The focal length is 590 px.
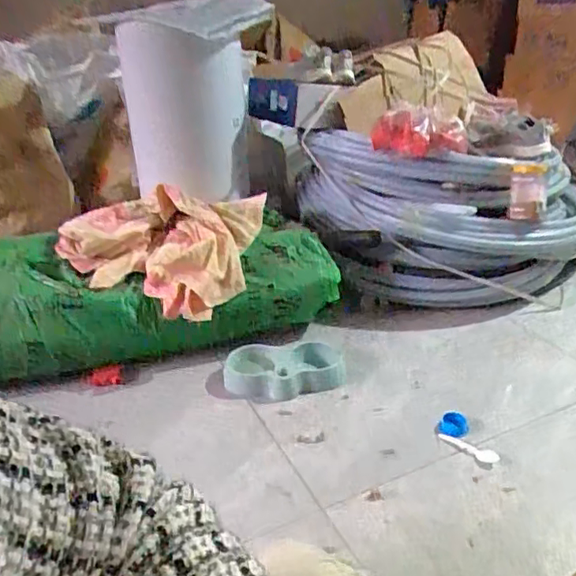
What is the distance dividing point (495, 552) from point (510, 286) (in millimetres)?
940

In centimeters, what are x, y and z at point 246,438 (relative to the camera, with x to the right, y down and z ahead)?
(-9.0, 32.5, 128.0)

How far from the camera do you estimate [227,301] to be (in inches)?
57.56

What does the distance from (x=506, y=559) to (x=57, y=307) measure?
1084 mm

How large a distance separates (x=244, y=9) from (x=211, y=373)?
0.929 meters

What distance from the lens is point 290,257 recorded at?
1.567m

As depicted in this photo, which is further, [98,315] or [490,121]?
[490,121]

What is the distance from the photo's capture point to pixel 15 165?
2063 mm

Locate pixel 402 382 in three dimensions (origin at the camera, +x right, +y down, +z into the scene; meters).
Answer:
(0.282, 0.233, 1.463)

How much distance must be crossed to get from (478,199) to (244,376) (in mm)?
920

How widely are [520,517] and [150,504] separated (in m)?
0.980

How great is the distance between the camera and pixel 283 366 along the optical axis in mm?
1410

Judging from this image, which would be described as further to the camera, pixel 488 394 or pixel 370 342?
pixel 370 342

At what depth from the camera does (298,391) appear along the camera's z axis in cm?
140.4

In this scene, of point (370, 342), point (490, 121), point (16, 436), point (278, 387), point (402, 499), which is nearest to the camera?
point (16, 436)

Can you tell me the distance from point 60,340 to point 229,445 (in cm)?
49.6

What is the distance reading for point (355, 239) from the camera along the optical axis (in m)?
1.753

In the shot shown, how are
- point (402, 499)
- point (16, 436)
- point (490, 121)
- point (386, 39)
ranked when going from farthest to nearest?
point (490, 121)
point (386, 39)
point (402, 499)
point (16, 436)

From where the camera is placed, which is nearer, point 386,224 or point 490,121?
point 386,224

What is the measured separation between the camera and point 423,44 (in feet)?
6.371

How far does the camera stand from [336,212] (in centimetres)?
182.0

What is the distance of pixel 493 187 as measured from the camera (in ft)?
5.792

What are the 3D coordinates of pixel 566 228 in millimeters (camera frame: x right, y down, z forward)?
(835, -179, 1779)
